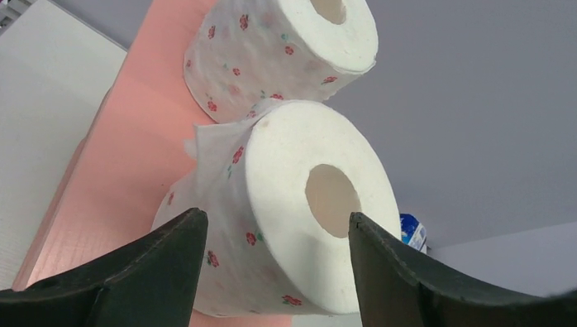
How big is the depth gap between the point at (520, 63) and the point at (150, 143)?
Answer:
29.4 cm.
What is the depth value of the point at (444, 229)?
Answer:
100.1 cm.
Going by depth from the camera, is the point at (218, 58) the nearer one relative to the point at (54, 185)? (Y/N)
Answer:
Y.
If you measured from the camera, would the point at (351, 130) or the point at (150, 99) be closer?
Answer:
The point at (351, 130).
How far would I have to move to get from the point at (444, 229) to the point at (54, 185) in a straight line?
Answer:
93.4 cm.
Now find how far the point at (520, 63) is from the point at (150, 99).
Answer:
54.8 cm.
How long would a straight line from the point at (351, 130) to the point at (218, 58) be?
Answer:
11.7 cm.
